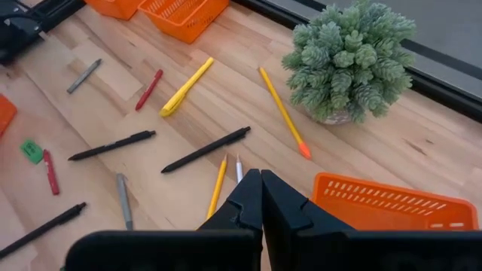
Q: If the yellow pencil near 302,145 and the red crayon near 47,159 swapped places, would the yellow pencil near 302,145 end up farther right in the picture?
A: no
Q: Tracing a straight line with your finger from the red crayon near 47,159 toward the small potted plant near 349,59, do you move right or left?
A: right
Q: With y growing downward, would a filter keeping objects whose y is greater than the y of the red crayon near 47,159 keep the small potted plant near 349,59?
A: no
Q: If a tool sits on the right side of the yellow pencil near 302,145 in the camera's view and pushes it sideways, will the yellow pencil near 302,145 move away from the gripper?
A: no
